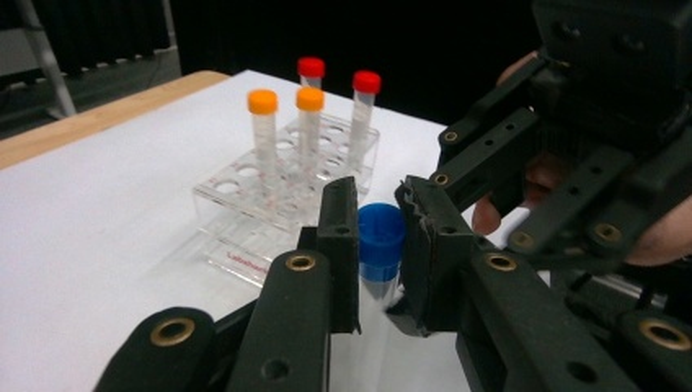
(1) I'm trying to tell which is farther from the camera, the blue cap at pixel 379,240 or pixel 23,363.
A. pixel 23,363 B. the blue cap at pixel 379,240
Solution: A. pixel 23,363
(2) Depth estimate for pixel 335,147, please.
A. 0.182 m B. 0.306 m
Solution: B. 0.306 m
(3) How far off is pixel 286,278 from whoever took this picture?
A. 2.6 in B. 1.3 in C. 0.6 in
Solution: A. 2.6 in
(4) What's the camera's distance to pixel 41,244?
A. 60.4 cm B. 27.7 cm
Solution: B. 27.7 cm
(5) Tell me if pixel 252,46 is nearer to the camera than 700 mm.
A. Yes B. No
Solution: B. No
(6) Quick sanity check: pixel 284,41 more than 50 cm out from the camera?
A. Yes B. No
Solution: A. Yes
